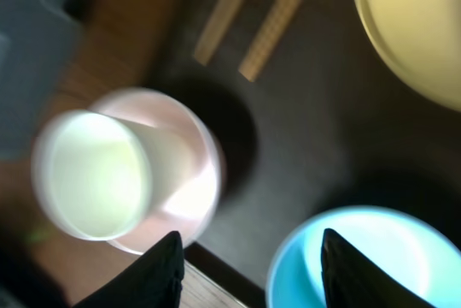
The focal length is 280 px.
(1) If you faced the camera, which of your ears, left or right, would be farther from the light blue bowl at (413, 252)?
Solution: right
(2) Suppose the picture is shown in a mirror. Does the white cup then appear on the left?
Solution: no
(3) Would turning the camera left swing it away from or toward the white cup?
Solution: toward
